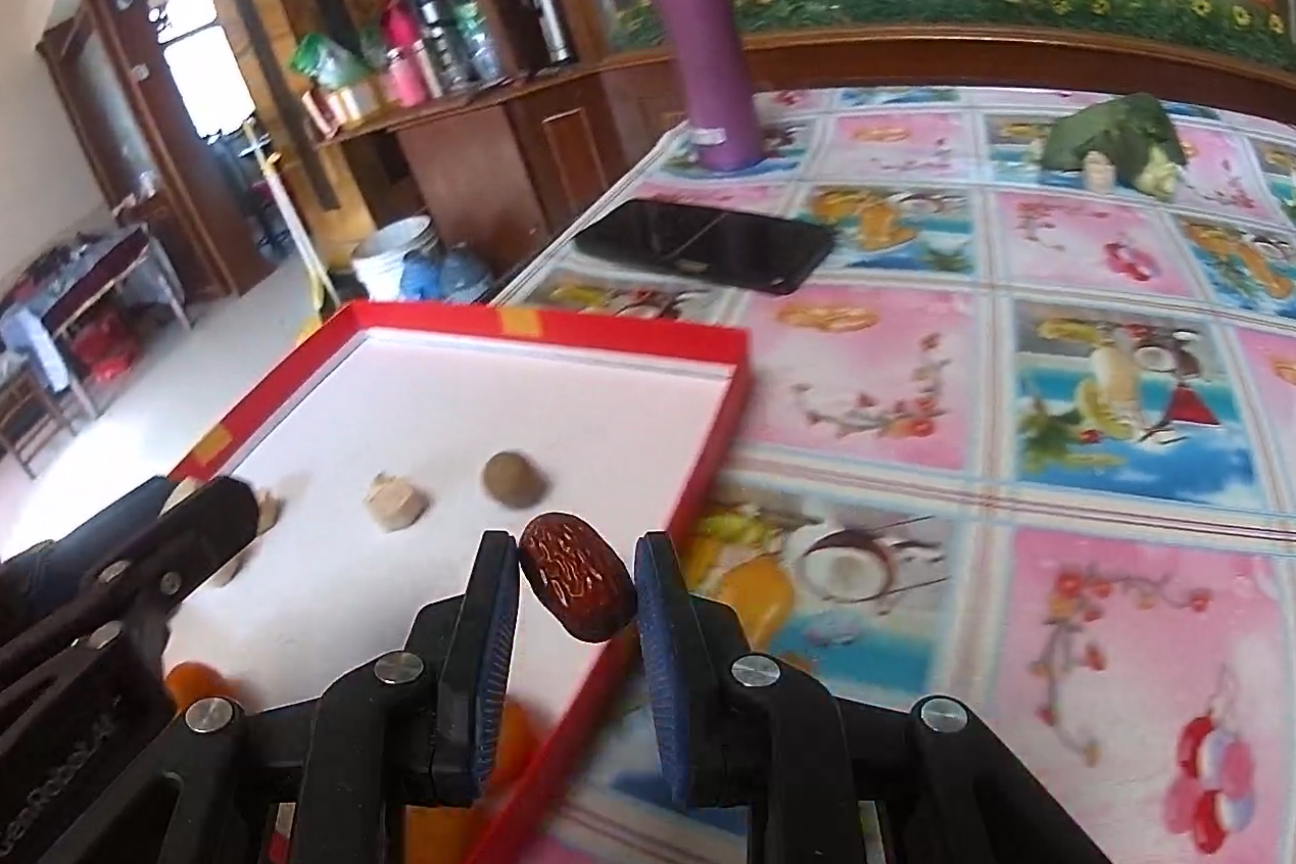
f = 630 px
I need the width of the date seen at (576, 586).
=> roughly 18 mm
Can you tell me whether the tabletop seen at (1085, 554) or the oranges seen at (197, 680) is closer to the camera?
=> the tabletop
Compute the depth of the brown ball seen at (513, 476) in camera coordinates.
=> roughly 243 mm
